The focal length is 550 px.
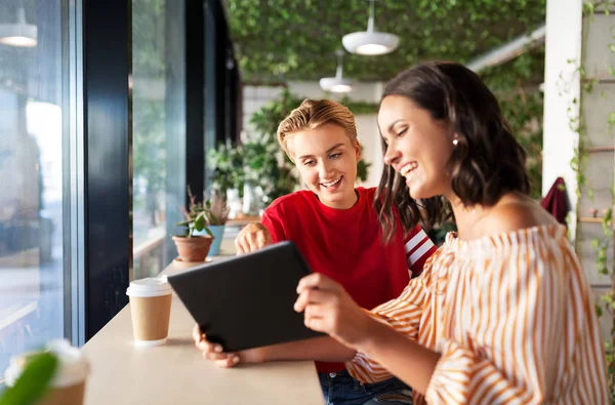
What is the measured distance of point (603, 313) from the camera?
9.84 ft

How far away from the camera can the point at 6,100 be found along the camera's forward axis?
1190 mm

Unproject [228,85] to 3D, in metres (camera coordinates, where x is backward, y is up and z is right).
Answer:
(-7.81, 1.66, -1.13)

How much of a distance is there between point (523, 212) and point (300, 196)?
0.82 metres

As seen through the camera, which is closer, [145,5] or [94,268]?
[94,268]

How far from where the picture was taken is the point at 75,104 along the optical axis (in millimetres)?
1665

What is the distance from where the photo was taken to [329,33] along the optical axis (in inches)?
282

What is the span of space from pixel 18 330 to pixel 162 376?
0.46m

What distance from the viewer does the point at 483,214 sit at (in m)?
1.08

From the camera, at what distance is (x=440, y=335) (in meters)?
1.11

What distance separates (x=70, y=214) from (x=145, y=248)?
986 mm

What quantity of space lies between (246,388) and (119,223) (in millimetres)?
940

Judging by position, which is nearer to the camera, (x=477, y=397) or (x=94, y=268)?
(x=477, y=397)

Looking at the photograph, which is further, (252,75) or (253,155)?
(252,75)

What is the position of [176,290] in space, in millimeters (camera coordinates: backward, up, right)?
(-1047, -167, -248)

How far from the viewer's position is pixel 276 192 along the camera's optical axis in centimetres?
444

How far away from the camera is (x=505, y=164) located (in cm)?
106

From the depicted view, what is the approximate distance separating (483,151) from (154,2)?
2470 mm

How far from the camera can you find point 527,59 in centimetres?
731

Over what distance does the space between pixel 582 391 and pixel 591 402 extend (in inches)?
1.0

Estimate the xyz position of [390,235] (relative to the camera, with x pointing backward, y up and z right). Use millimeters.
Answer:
(-1466, -87, 219)

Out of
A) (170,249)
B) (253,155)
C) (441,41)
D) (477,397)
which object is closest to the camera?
(477,397)

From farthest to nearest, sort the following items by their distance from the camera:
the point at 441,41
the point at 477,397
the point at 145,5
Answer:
1. the point at 441,41
2. the point at 145,5
3. the point at 477,397
